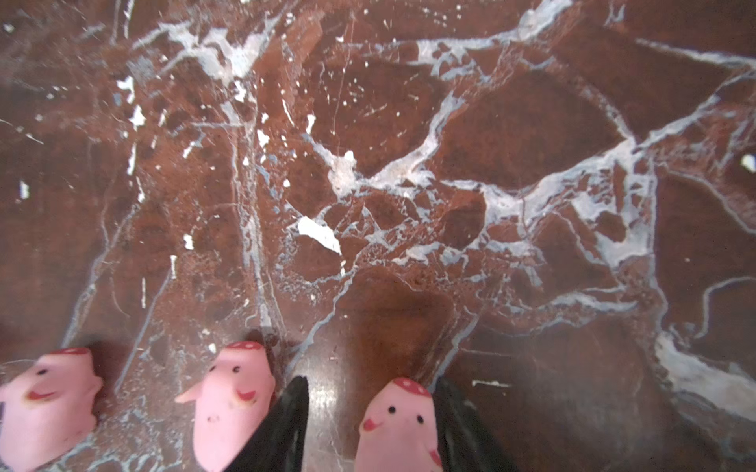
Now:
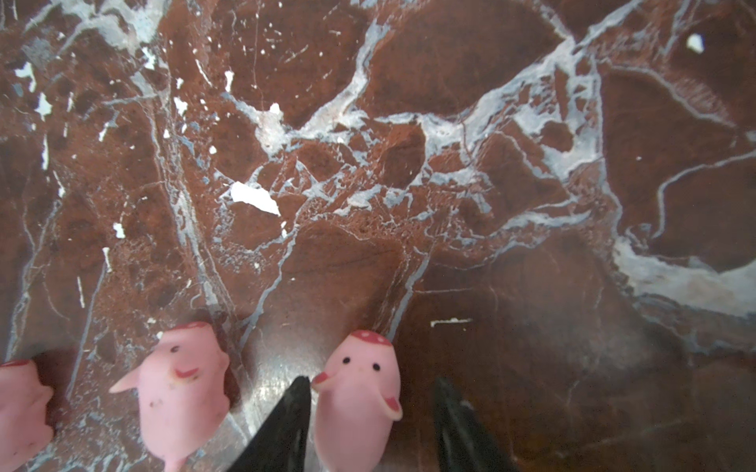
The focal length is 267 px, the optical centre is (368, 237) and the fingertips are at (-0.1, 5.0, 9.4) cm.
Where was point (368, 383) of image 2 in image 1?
[413, 436]
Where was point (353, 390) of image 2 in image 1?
[398, 442]
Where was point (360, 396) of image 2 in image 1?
[405, 449]
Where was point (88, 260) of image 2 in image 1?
[155, 264]
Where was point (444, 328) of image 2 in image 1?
[485, 389]
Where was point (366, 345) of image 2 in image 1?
[409, 396]
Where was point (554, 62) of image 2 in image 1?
[614, 158]
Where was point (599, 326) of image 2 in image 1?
[636, 414]
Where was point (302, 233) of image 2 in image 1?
[360, 274]
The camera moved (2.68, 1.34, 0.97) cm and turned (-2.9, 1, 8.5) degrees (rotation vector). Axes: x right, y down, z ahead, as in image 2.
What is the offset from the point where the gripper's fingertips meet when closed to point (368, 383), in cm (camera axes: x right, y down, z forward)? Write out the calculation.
In image 1: (413, 436)
Lens distortion: small
Corrected for the turn = (413, 436) rotated by (2.9, -1, -8.5) degrees = (434, 407)
Parallax in x = 434 - 368 = 66 px
Pixels from centre = 434 - 368 = 66 px
Depth = (focal length * move right - pixels from centre * move ahead) / parallax = (267 * 2.68 - 66 * 0.97) / 66 = (715.56 - 64.02) / 66 = 651.54 / 66 = 9.9 cm
Right of the camera ~ 0.0 cm
Down from the camera ~ 5.1 cm
From the fingertips = (right, down, depth) - fingertips = (0.0, 5.1, 9.9) - (-0.1, 5.0, 9.4) = (0.1, 0.1, 0.5) cm
Between the fingers? yes
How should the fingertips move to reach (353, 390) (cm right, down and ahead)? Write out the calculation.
In image 1: (398, 442)
Lens distortion: small
Corrected for the turn = (398, 442) rotated by (2.9, -1, -8.5) degrees = (420, 415)
Parallax in x = 420 - 353 = 67 px
Pixels from centre = 420 - 368 = 52 px
Depth = (focal length * move right - pixels from centre * move ahead) / parallax = (267 * 2.68 - 52 * 0.97) / 67 = (715.56 - 50.44) / 67 = 665.12 / 67 = 9.9 cm
Right of the camera ~ -0.6 cm
Down from the camera ~ 5.4 cm
From the fingertips = (right, down, depth) - fingertips = (-0.6, 5.4, 9.9) - (-0.1, 5.0, 9.4) = (-0.5, 0.4, 0.5) cm
Between the fingers? yes
